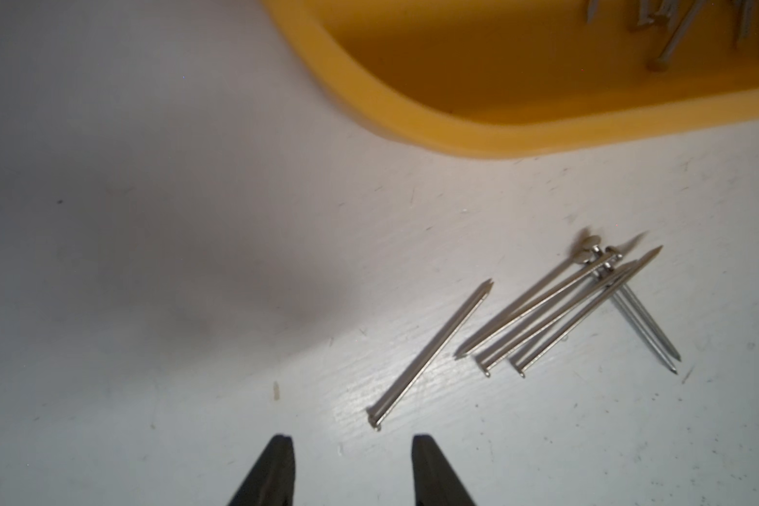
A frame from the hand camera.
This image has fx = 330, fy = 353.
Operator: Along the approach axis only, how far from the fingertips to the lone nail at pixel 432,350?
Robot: roughly 2 inches
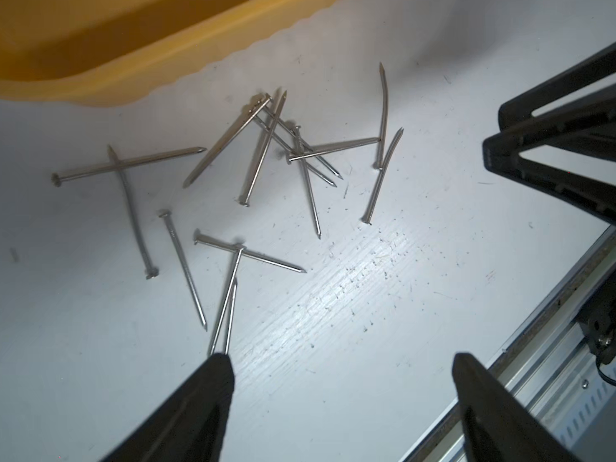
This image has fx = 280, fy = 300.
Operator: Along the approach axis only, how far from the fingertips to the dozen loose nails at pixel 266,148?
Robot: roughly 5 inches
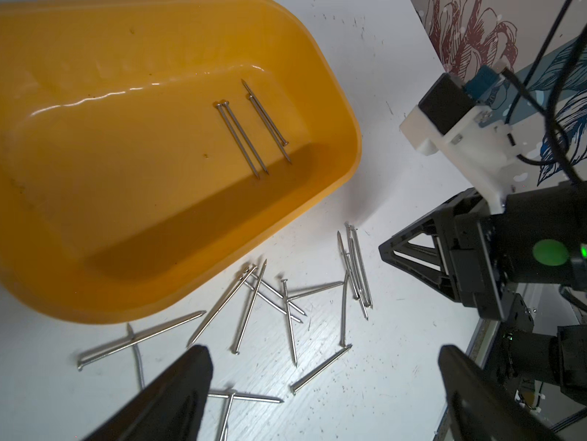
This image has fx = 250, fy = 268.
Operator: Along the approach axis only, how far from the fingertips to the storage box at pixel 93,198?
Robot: roughly 4 inches
